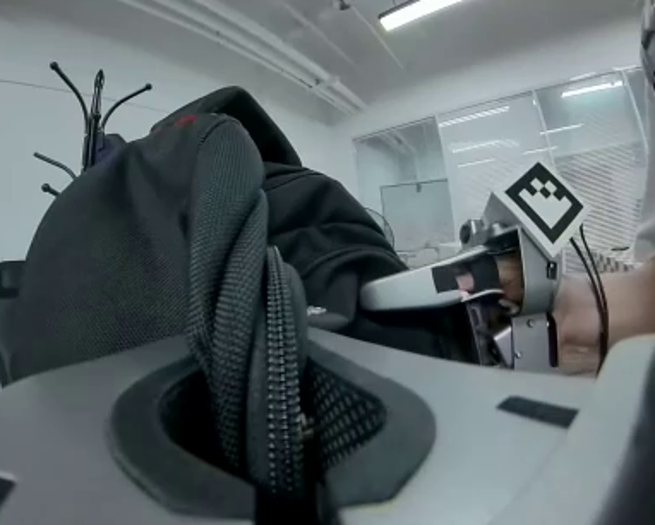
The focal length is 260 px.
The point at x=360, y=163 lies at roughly 3.35 m from the camera.
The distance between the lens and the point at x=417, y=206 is 3.32 m.
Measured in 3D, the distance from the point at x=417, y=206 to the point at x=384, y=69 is 1.80 m.
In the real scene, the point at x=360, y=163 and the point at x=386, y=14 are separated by 1.92 m, point to point.
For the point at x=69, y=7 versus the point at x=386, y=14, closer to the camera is the point at x=69, y=7.
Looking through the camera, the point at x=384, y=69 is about 2.76 m away.
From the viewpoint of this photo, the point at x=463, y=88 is 2.44 m away.
